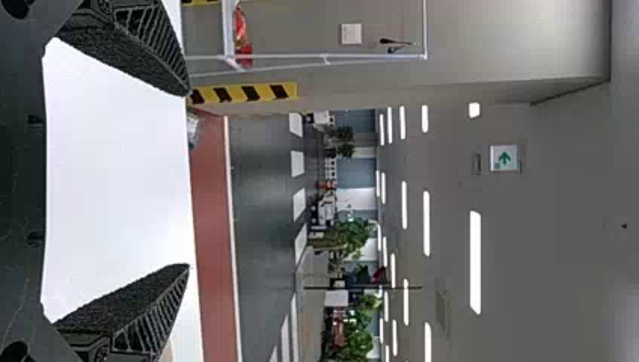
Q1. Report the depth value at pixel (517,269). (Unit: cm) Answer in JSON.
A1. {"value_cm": 306}

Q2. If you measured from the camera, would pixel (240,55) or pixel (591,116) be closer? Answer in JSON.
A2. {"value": "pixel (240,55)"}

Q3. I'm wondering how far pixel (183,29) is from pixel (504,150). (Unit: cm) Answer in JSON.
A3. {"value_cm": 275}

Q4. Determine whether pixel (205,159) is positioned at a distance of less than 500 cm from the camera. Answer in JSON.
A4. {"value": true}

